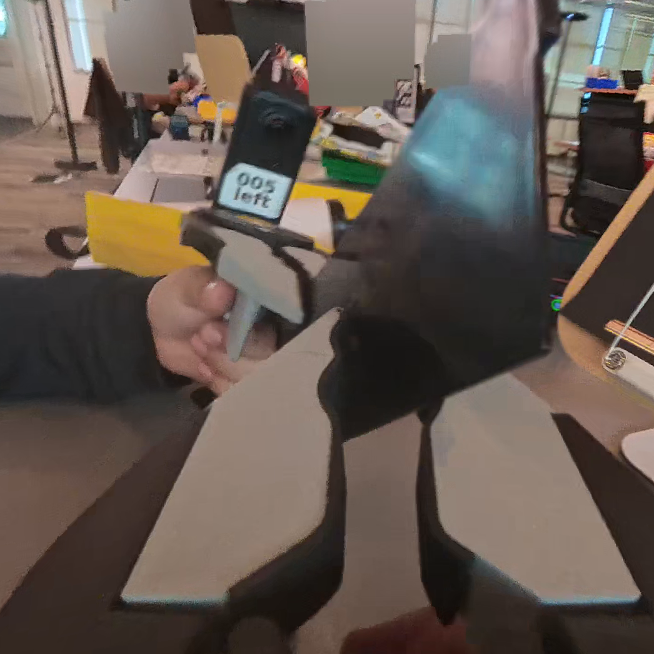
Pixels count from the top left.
**Give me the depth of the spot at pixel (159, 616). Answer in m. Digits only.**
0.062

**Find the distance between the spot at pixel (482, 588) and the camera. Answer in m. Digits only.**
0.064

**Tell me the distance between the camera and the spot at pixel (612, 544). Answer in m. Digits only.**
0.064

**Is the spot at pixel (418, 568) farther from the camera than the spot at pixel (516, 559)? Return a boolean.**
true

**How much distance lies between the spot at pixel (482, 588) and the spot at pixel (421, 135), point to point, in m? Digits only.**
0.090

**Work out how far the spot at pixel (421, 135) is from the camera's viewpoint. Answer in m. Digits only.**
0.111

**Work out how far the spot at pixel (446, 314) is from the camera's viewpoint. Answer in m. Digits only.**
0.096

**Using depth, how far is the spot at pixel (612, 544) from the spot at pixel (516, 559), in m? Digits only.**
0.014

